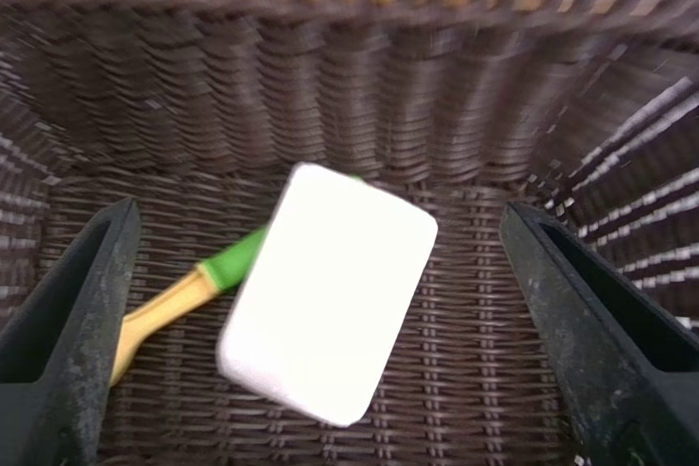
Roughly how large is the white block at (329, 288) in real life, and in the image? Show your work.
Physical span ≈ 8.8 cm
Edge pixels: (281, 403), (372, 187)
Apparent span = √((372 - 281)² + (403 - 187)²) = 234 px
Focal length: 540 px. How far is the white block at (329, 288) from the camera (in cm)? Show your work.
Distance = focal length · physical span / apparent span = 540 · 8.8 / 234 = 20.3 cm
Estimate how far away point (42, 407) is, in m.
0.073
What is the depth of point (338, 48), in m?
0.170
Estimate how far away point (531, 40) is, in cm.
16.0
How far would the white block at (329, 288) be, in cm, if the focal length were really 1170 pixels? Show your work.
Distance = focal length · physical span / apparent span = 1170 · 8.8 / 234 = 44.0 cm
